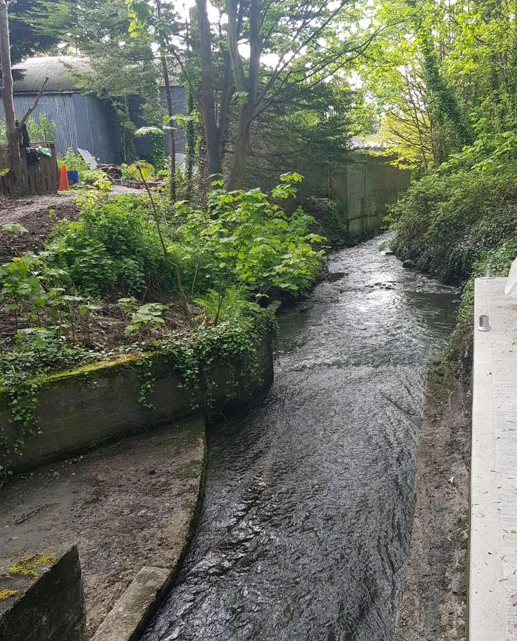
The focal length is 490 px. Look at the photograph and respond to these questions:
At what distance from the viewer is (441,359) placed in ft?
24.1

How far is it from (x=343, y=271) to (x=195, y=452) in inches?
428

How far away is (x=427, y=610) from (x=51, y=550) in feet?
7.66

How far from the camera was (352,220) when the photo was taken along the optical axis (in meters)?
20.6

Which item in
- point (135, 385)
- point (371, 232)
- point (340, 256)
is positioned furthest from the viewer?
point (371, 232)

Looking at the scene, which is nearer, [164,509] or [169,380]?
[164,509]

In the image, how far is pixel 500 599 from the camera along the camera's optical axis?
7.64ft

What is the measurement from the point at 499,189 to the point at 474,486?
10.8 meters

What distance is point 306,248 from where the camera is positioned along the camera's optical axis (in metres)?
6.62

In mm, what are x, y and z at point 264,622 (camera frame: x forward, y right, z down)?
(3268, 43, 2003)

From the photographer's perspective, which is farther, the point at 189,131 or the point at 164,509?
the point at 189,131

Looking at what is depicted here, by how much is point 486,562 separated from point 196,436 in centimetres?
342

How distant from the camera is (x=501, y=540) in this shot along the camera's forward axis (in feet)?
8.59

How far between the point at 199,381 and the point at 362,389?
2.40 metres

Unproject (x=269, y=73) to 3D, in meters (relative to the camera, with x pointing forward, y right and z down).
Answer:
(13.17, 0.28, -6.60)

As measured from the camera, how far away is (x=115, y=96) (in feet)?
75.7

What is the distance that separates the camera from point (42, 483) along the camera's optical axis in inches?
180

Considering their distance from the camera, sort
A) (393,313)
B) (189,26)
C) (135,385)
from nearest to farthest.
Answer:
(135,385), (393,313), (189,26)

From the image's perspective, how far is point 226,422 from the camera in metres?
6.16

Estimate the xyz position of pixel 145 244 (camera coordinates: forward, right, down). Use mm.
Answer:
(8305, -1912, -1276)

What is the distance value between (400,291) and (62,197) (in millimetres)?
9361

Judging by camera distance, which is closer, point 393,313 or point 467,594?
point 467,594

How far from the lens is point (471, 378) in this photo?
18.9 ft
